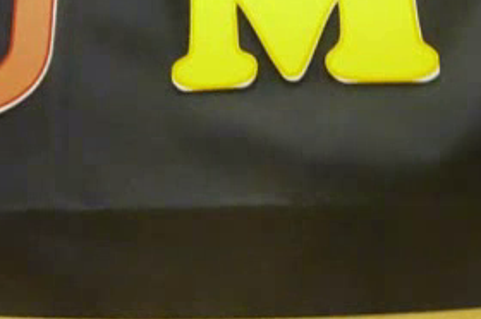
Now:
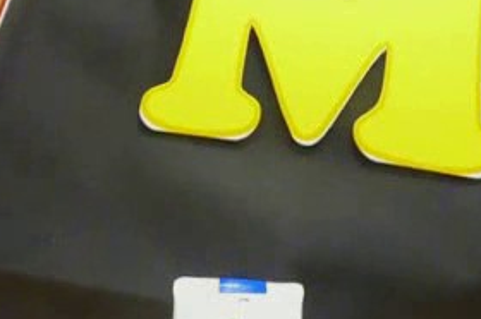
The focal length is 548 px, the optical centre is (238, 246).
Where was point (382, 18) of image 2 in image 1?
out of view
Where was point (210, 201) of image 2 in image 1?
[238, 133]
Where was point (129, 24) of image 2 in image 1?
[148, 18]
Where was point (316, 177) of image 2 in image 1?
[309, 102]
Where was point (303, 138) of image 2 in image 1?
[291, 75]
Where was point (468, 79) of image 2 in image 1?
[404, 10]
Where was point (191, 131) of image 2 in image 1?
[211, 86]
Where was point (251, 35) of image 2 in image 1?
[237, 9]
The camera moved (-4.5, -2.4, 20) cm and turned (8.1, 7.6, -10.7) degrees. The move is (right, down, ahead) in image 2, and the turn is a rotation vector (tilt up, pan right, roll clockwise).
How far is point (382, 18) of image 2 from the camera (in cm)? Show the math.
Same point in image 1: out of view, so can't triangulate
Estimated depth ≈ 47.6 cm
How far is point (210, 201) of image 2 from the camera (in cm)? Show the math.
Same point in image 1: (238, 133)
Lens distortion: too large to triangulate
Estimated depth ≈ 48.1 cm
